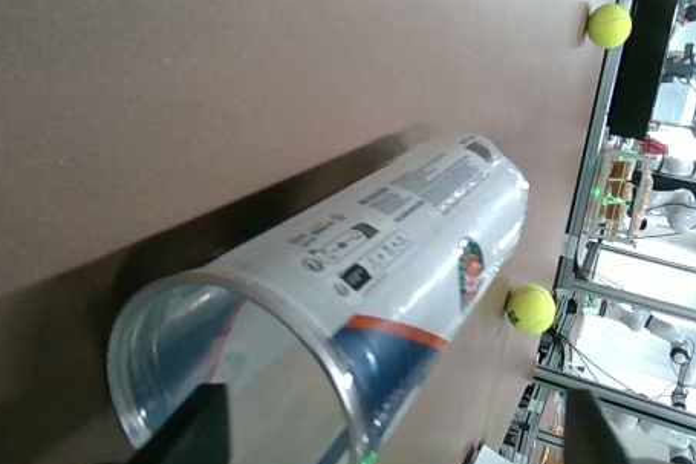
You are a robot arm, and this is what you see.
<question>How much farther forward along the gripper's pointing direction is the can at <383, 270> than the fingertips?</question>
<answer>0.014 m</answer>
